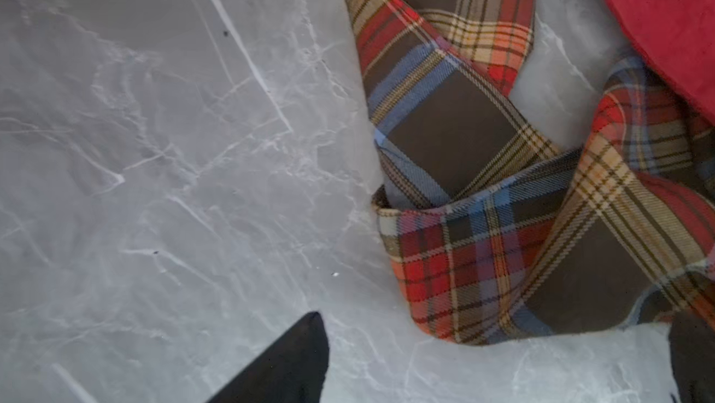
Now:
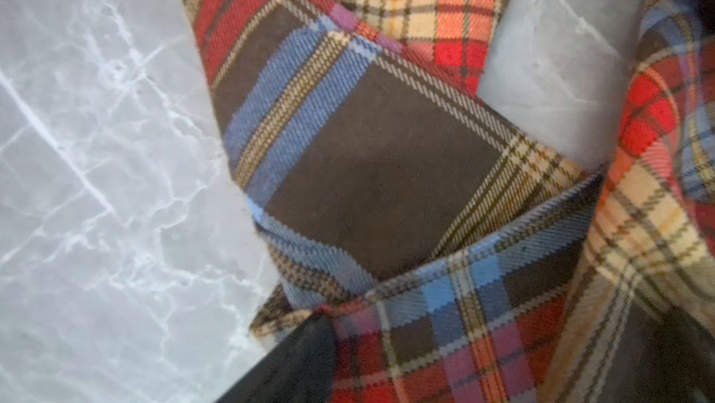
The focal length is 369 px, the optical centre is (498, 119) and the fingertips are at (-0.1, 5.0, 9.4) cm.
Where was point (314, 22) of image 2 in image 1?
[428, 43]
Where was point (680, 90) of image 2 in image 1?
[627, 106]
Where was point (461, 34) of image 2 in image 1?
[504, 63]
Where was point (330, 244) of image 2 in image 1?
[417, 164]
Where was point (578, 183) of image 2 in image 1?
[560, 155]
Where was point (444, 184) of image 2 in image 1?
[484, 143]
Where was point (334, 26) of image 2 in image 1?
[438, 46]
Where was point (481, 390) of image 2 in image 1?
[493, 266]
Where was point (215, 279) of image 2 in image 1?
[344, 179]
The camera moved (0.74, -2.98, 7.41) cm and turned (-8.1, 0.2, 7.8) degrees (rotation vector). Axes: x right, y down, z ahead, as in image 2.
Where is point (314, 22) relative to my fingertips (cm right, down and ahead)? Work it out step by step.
In image 1: (428, 43)
Lens distortion: small
Without the rotation = (428, 43) rotated by (8.1, -0.2, -7.8) degrees = (410, -2)
Shift in x = 410 - 314 = 96 px
Pixels from centre = 410 - 498 = -88 px
Depth = (focal length × move right - pixels from centre × move ahead) / shift = (369 × 0.74 - (-88) × 7.41) / 96 = (273.06 - (-652.08)) / 96 = 925.14 / 96 = 9.6 cm
Right of the camera = (x - centre x) × depth / focal length = (314 - 498) × 9.6 / 369 = -4.8 cm
Down from the camera = (y - centre y) × depth / focal length = (22 - 119) × 9.6 / 369 = -2.5 cm
From the fingertips = (right, down, depth) - fingertips = (-4.8, -2.5, 9.6) - (-0.1, 5.0, 9.4) = (-4.7, -7.5, 0.2) cm
Is that point where the fingertips would close? no
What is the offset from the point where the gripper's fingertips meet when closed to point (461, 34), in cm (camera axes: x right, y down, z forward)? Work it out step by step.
In image 1: (504, 63)
Lens distortion: small
Without the rotation = (504, 63) rotated by (8.1, -0.2, -7.8) degrees = (491, 8)
Shift in x = 491 - 461 = 30 px
Pixels from centre = 491 - 498 = -7 px
Depth = (focal length × move right - pixels from centre × move ahead) / shift = (369 × 0.74 - (-7) × 7.41) / 30 = (273.06 - (-51.87)) / 30 = 324.93 / 30 = 10.8 cm
Right of the camera ≈ -1.1 cm
Down from the camera ≈ -2.3 cm
From the fingertips = (right, down, depth) - fingertips = (-1.1, -2.3, 10.8) - (-0.1, 5.0, 9.4) = (-1.0, -7.3, 1.4) cm
Is that point where the fingertips would close? no
